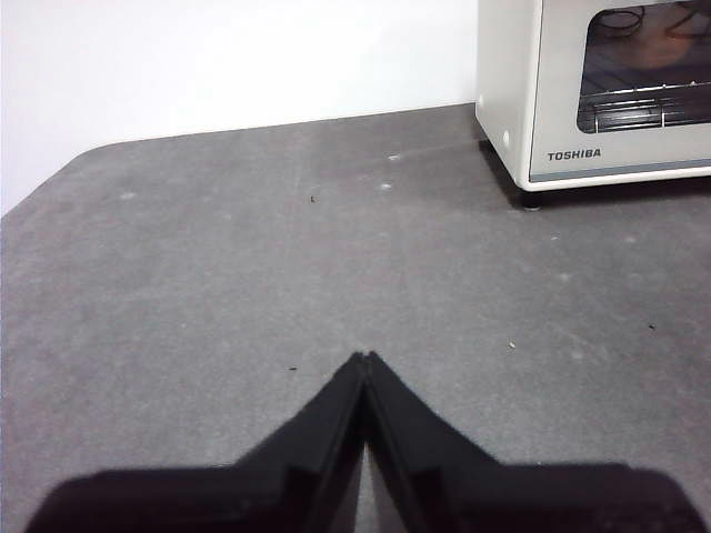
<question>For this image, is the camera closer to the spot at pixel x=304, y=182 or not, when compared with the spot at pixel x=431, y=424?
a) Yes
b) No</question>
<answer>b)</answer>
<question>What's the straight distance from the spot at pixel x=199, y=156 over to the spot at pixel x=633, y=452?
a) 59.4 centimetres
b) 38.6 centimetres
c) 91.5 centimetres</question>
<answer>a)</answer>
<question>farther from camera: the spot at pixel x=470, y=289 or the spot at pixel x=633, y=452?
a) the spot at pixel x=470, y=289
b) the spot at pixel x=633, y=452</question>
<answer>a)</answer>
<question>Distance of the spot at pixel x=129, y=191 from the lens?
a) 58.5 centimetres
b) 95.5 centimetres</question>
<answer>a)</answer>
